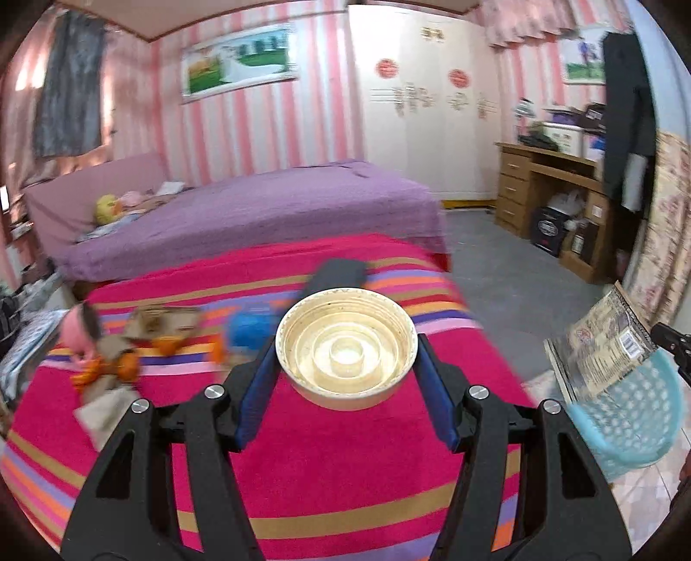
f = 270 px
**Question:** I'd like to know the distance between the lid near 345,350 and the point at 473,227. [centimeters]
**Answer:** ~228.2 cm

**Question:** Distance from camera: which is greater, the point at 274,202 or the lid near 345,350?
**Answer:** The point at 274,202 is the farther one.

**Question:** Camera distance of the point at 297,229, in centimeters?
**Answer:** Around 102.1 cm.

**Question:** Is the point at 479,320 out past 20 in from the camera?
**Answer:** yes

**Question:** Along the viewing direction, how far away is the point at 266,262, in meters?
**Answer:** It's about 0.451 m away.

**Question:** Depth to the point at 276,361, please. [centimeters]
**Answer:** Looks like 10.4 cm.

